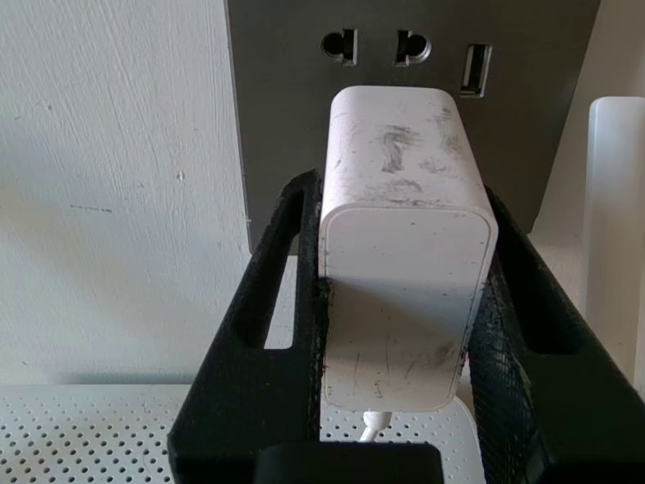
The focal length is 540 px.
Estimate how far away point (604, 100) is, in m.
0.138
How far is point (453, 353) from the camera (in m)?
0.110
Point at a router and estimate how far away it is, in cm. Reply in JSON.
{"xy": [62, 435], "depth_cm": 19.3}
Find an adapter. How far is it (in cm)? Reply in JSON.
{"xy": [403, 238], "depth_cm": 9.4}
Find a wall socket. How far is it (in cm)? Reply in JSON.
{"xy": [415, 1], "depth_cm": 12.7}
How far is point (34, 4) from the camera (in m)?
0.136
